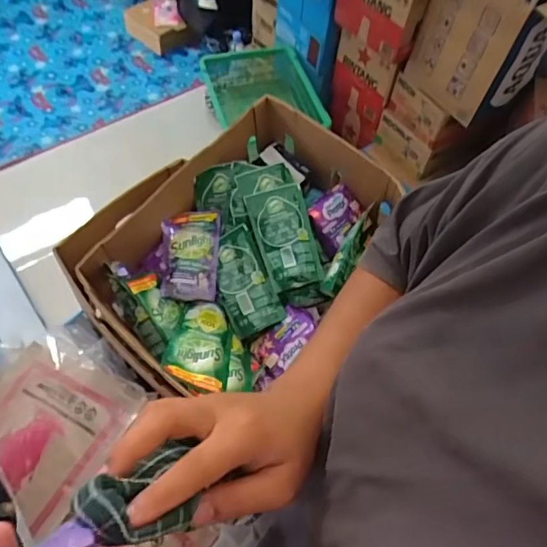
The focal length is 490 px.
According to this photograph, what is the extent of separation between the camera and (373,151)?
65.24 inches

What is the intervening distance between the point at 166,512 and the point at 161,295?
0.471 meters

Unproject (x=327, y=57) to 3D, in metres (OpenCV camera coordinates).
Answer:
(0.188, -0.746, 1.690)

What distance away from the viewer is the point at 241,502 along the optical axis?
11.03 inches

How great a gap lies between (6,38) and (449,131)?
2.059 metres

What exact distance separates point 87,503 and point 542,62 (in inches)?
60.71

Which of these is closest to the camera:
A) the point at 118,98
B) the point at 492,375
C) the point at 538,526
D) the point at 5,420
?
the point at 538,526

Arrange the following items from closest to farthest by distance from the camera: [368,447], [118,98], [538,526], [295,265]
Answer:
[538,526] < [368,447] < [295,265] < [118,98]

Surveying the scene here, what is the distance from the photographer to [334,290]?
68.7 centimetres

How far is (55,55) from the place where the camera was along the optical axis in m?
2.214

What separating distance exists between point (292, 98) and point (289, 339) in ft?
4.398

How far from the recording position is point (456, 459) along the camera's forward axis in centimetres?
23.5

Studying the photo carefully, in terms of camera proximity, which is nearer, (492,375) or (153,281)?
(492,375)

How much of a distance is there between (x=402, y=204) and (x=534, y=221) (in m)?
0.189

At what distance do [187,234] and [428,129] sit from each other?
104.1cm

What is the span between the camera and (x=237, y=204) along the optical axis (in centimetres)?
75.4

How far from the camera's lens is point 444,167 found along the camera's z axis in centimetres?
165.4

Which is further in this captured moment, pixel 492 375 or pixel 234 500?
pixel 234 500

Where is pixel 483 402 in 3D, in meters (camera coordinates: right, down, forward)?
(0.102, 0.063, 0.238)

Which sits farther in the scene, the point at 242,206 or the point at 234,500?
the point at 242,206

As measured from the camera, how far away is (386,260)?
410 mm

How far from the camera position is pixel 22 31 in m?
2.344

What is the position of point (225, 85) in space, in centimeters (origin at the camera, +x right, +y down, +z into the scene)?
(-18.1, -70.5, 183.4)
